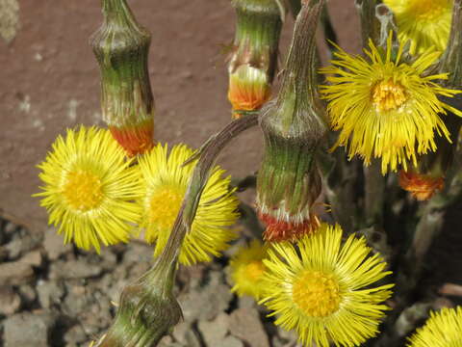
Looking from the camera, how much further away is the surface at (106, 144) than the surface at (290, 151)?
4.4 centimeters.
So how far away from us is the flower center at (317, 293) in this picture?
23.5 centimeters.
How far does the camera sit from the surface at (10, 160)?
32.7 centimeters.
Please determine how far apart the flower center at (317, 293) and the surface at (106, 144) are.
6.4 centimeters.
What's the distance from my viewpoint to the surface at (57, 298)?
30.9 centimeters.
